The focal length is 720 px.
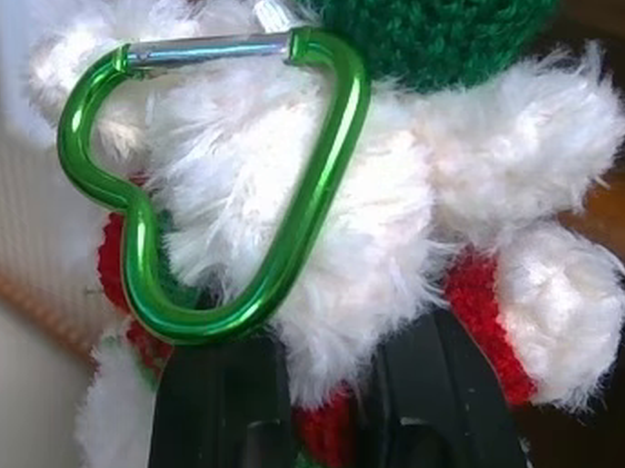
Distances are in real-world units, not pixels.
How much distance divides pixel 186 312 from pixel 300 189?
0.018 metres

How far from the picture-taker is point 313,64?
0.085 meters

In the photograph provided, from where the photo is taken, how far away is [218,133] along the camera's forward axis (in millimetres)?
82

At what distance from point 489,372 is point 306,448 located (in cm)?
2.3

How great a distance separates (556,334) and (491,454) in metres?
0.028

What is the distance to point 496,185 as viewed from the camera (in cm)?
8.8

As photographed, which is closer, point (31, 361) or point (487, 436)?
point (487, 436)

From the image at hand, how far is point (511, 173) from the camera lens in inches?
3.44

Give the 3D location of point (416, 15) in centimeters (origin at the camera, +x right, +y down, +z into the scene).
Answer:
(1.2, -2.4, 8.0)

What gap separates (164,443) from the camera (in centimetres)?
7.0

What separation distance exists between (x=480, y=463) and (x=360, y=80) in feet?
0.138

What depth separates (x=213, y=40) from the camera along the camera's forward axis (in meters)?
0.087

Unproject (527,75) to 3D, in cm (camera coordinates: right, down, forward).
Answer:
(2.6, -2.0, 9.0)

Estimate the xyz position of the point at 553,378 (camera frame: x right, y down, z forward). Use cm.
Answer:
(3.1, 1.8, 9.6)

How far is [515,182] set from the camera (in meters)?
0.088

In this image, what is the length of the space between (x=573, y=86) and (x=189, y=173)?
0.048m

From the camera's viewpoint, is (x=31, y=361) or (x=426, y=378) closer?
(x=426, y=378)

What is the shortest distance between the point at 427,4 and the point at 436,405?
4.3 centimetres

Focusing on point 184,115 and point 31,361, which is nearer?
point 184,115

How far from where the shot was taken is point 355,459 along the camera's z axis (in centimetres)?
8.5

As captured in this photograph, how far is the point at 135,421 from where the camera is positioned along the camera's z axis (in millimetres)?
107
